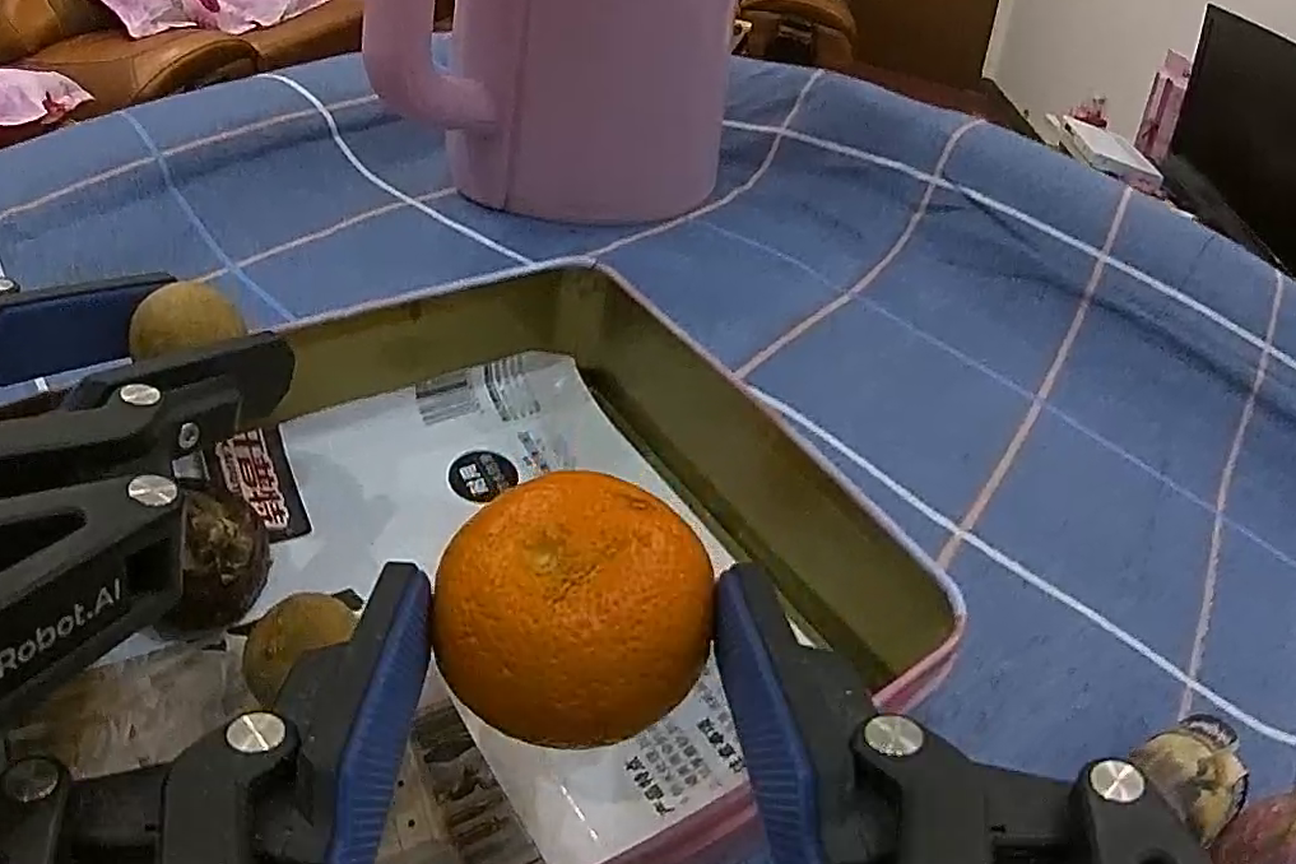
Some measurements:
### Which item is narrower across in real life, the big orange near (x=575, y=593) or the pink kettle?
The big orange

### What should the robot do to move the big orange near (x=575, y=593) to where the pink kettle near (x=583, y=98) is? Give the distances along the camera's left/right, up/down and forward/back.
0.6 cm right, then 14.9 cm up, then 20.8 cm forward

